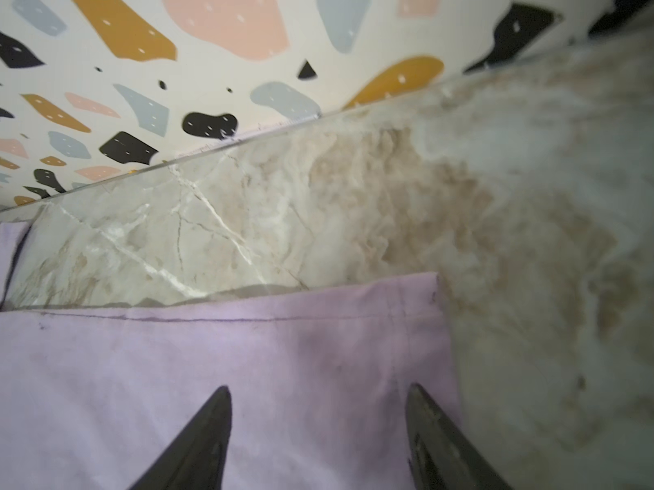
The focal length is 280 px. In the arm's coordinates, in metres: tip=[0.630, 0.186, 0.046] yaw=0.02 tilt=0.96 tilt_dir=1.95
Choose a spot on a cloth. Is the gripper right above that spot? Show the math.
Cloth: pixel (68, 393)
Spot straight below the gripper: (337, 395)
Error right in the image ≈ -0.195 m
Error up in the image ≈ -0.003 m
Image right, in the arm's axes = (cos(yaw), sin(yaw)) = (cos(0.02), sin(0.02)) = (1.000, 0.020)
Image up, in the arm's axes = (-sin(yaw), cos(yaw)) = (-0.020, 1.000)
Move = error right · image right + error up · image up = -0.195 · (1.000, 0.020) + (-0.003) · (-0.020, 1.000) = (-0.195, -0.007) m
Target = tip + move = (0.630, 0.186) + (-0.195, -0.007) = (0.435, 0.179) m
Length of the move = √((-0.195)² + (-0.007)²) = 0.195 m
Lined up (within 0.02 m)? 0.195 ≥ 0.02, so no
